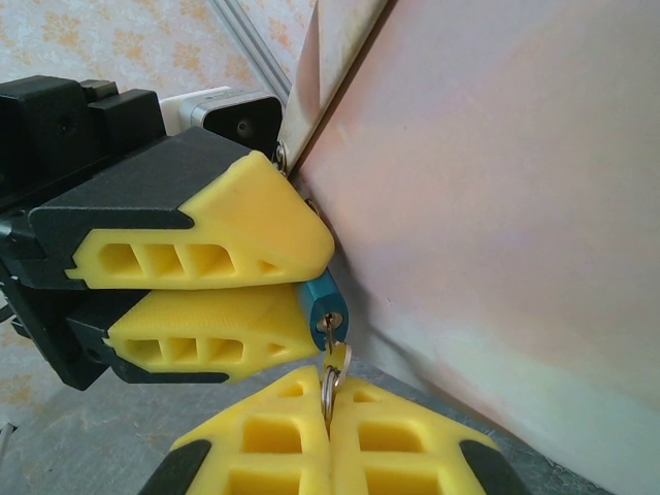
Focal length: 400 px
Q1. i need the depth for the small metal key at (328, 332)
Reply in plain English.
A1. Looking through the camera, the small metal key at (328, 332) is about 105 mm away.

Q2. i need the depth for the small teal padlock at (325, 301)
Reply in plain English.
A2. Looking through the camera, the small teal padlock at (325, 301) is about 105 mm away.

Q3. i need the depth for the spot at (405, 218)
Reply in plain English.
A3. Looking through the camera, the spot at (405, 218) is about 78 mm away.

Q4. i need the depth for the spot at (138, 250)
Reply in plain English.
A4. Looking through the camera, the spot at (138, 250) is about 100 mm away.

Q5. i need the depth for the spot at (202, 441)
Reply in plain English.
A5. Looking through the camera, the spot at (202, 441) is about 64 mm away.

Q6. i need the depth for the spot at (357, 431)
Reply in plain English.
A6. Looking through the camera, the spot at (357, 431) is about 68 mm away.

